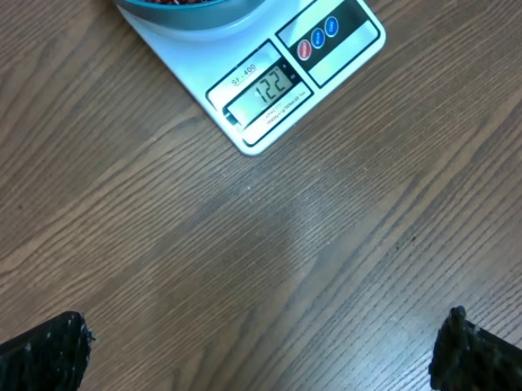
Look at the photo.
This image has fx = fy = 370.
What is the forward (approach-axis) distance from the jaw tips to the scale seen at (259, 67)?
(A) 549 mm
(B) 358 mm
(C) 233 mm
(D) 152 mm
C
how far left right up down to get on the scale
(A) left by 6 mm, up by 42 mm
(B) left by 6 mm, down by 42 mm
A
